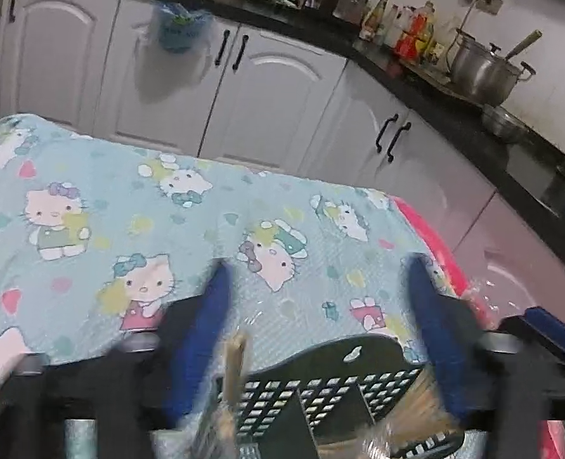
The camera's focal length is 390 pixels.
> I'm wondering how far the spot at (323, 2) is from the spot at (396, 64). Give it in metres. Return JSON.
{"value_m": 0.564}
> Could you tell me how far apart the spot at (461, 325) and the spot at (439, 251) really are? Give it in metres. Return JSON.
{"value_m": 0.612}
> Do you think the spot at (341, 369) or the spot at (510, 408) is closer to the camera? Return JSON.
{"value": "spot at (510, 408)"}
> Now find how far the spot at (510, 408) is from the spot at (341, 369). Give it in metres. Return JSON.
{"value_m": 0.195}
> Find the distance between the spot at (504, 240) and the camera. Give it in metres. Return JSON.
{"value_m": 0.657}
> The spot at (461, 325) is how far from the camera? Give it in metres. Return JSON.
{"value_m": 0.096}
